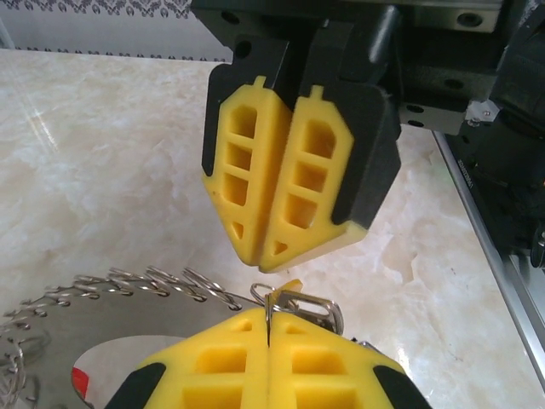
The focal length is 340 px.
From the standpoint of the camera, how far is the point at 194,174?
342 millimetres

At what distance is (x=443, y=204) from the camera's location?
31.9cm

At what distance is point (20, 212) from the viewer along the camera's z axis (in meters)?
0.301

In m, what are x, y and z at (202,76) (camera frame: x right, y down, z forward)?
(-0.095, -0.193, 0.492)

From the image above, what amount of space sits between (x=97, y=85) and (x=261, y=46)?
1.474 ft

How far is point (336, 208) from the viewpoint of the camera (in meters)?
0.098

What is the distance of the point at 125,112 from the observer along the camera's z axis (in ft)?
1.385

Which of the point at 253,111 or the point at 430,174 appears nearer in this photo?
the point at 253,111

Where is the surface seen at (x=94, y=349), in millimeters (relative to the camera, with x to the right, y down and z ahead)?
(-114, 94, 219)

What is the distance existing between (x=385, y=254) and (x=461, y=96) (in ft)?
0.616

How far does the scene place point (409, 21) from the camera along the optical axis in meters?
0.094

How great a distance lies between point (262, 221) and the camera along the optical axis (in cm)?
11.8

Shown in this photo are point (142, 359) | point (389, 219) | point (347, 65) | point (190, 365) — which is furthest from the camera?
point (389, 219)

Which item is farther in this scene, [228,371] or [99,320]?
[99,320]

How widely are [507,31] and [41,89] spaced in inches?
21.23

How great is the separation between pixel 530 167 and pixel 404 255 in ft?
0.476

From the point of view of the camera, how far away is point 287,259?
0.111 m

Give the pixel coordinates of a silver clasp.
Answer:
(319,302)
